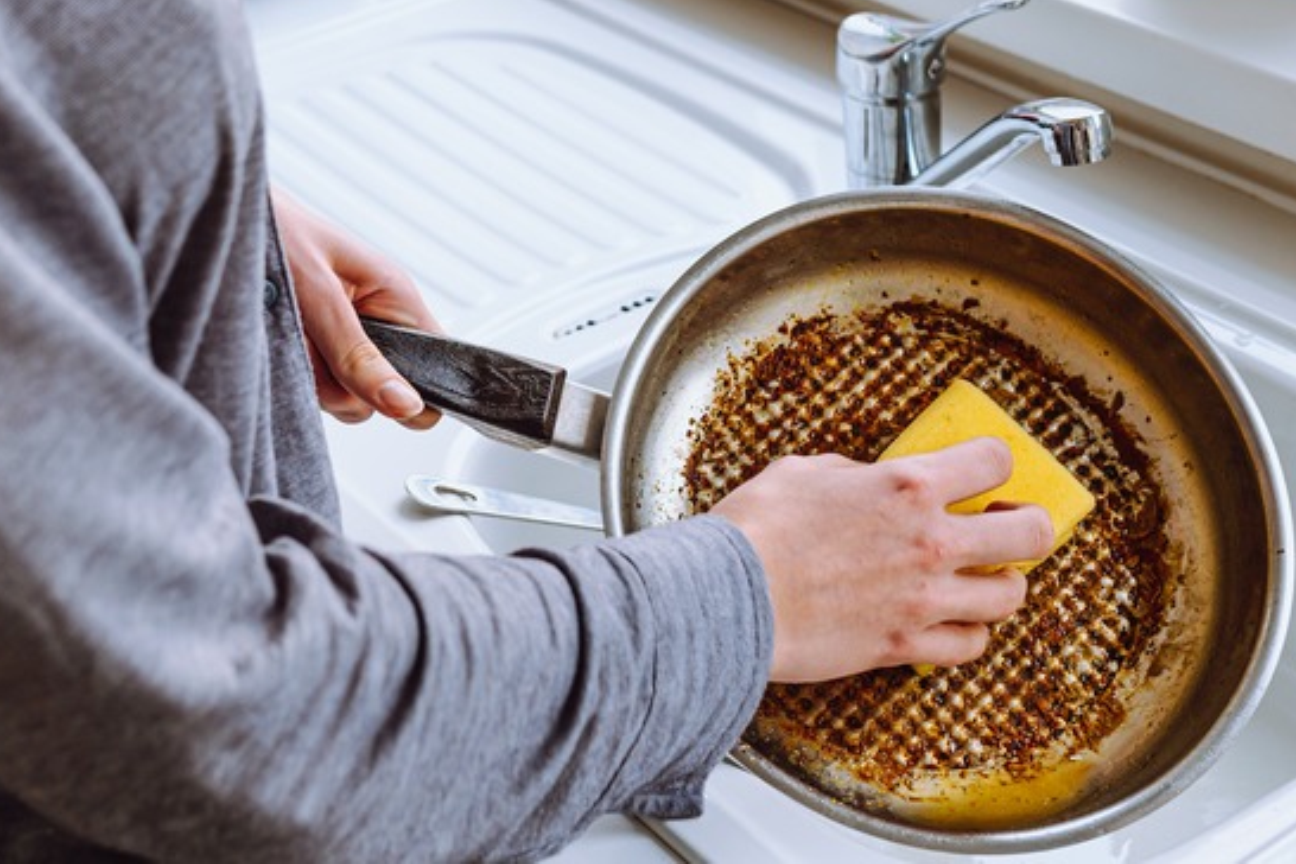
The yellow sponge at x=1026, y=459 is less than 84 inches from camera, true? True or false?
True.
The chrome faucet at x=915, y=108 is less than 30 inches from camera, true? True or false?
False.
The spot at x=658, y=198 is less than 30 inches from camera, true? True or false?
False.
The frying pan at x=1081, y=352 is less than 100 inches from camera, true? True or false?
True.
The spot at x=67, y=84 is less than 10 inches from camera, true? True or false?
False.
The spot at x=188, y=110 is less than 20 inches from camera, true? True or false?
False.
